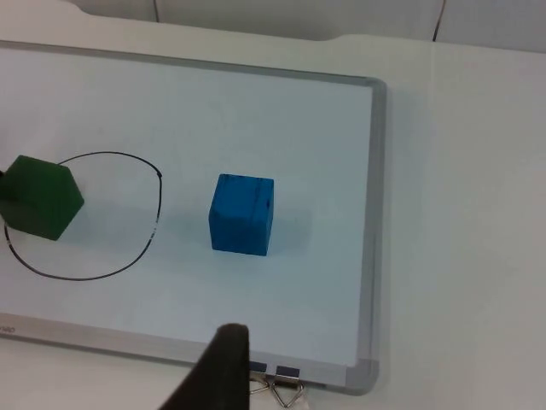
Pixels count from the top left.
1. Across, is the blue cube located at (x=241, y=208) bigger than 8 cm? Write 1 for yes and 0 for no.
0
